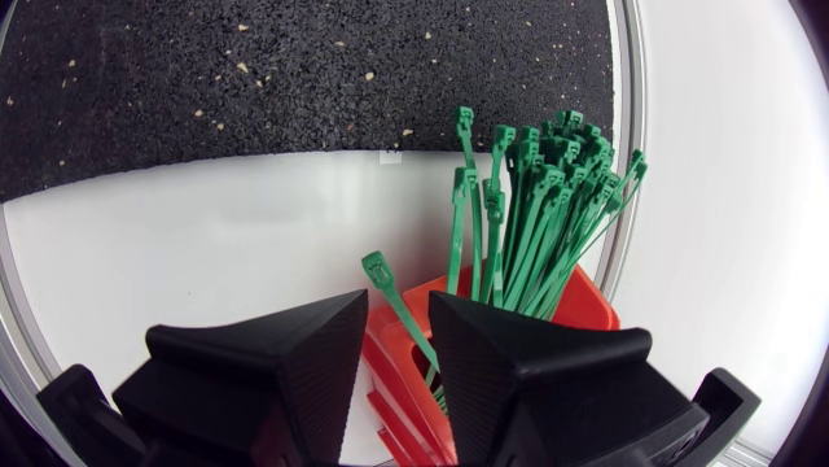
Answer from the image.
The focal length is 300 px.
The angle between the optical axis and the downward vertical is 38°.
